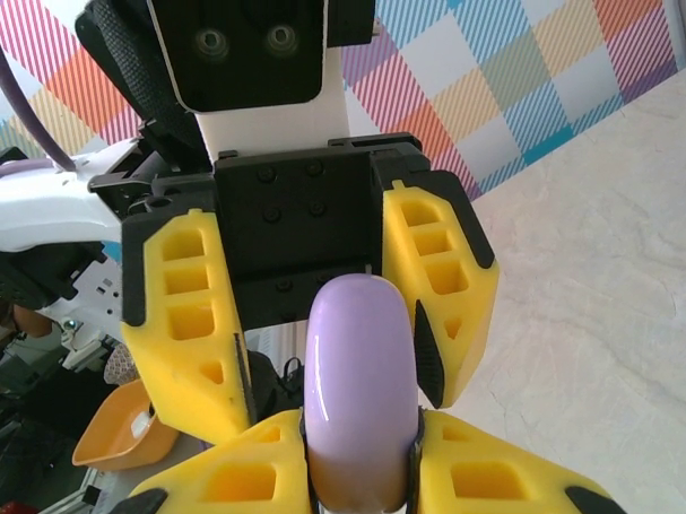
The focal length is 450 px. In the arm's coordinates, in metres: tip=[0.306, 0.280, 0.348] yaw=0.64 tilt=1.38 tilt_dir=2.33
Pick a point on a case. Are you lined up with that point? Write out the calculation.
Case: at (358, 390)
Where the gripper would land if lowered vertically: (363, 440)
Gap right in the image ≈ 0.013 m
Gap up in the image ≈ -0.006 m, ignoring height (the point only appears above the landing spot because of the viewpoint)
Image right, in the arm's axes = (cos(yaw), sin(yaw)) = (cos(0.64), sin(0.64)) = (0.802, 0.597)
Image up, in the arm's axes = (-sin(yaw), cos(yaw)) = (-0.597, 0.802)
Move = gap right × image right + gap up × image up = 0.013 × (0.802, 0.597) + (-0.006) × (-0.597, 0.802) = (0.014, 0.003) m
Target = tip + move = (0.306, 0.280) + (0.014, 0.003) = (0.320, 0.283) m
Distance to move = √(0.014² + 0.003²) = 0.014 m
Lined up (within 0.02 m)? 0.014 < 0.02, so yes
